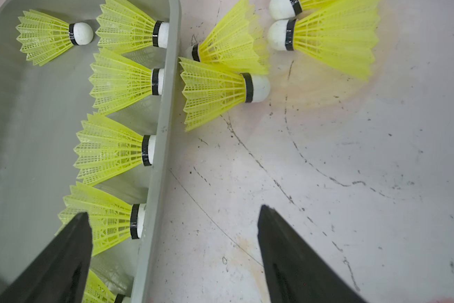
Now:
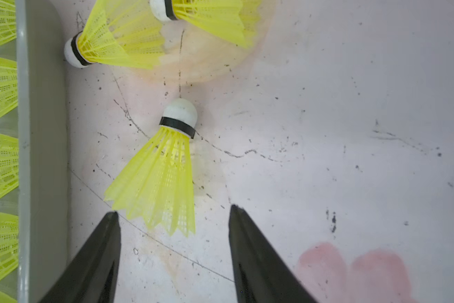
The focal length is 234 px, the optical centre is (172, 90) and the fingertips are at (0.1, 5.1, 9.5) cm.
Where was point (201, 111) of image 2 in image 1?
[307, 135]
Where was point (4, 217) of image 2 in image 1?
[110, 196]
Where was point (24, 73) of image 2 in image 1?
[170, 72]
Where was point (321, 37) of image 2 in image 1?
[441, 84]
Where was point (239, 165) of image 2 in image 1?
[345, 194]
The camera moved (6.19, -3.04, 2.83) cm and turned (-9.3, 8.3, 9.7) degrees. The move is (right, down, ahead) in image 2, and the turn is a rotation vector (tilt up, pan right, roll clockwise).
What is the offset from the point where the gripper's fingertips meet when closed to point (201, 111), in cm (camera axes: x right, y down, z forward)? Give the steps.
Same point in image 1: (307, 135)
Lens distortion: small
With the camera's turn undone = (307, 135) rotated by (9.3, -8.3, -9.7) degrees = (266, 76)
Disparity in x = 266 - 201 = 65 px
Pixels from centre = 266 - 172 = 94 px
Depth = (focal length * move right - pixels from centre * move ahead) / disparity = (234 * 6.19 - 94 * 2.83) / 65 = (1448.46 - 266.02) / 65 = 1182.44 / 65 = 18.2 cm
Right of the camera = (x - centre x) * depth / focal length = (201 - 172) * 18.2 / 234 = 2.3 cm
Down from the camera = (y - centre y) * depth / focal length = (111 - 90) * 18.2 / 234 = 1.6 cm
Offset = (right, down, depth) - fingertips = (2.3, 1.6, 18.2) - (0.1, 5.1, 9.5) = (2.2, -3.5, 8.7) cm
Would the fingertips close on that exact spot? no
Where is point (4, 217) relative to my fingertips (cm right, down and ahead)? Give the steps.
Same point in image 1: (110, 196)
Lens distortion: small
With the camera's turn undone = (110, 196) rotated by (9.3, -8.3, -9.7) degrees = (93, 168)
Disparity in x = 93 - 4 = 89 px
Pixels from centre = 93 - 172 = -79 px
Depth = (focal length * move right - pixels from centre * move ahead) / disparity = (234 * 6.19 - (-79) * 2.83) / 89 = (1448.46 - (-223.57)) / 89 = 1672.03 / 89 = 18.8 cm
Right of the camera ~ -13.5 cm
Down from the camera ~ 9.5 cm
Offset = (right, down, depth) - fingertips = (-13.5, 9.5, 18.8) - (0.1, 5.1, 9.5) = (-13.6, 4.4, 9.3) cm
Would the fingertips close on that exact spot? no
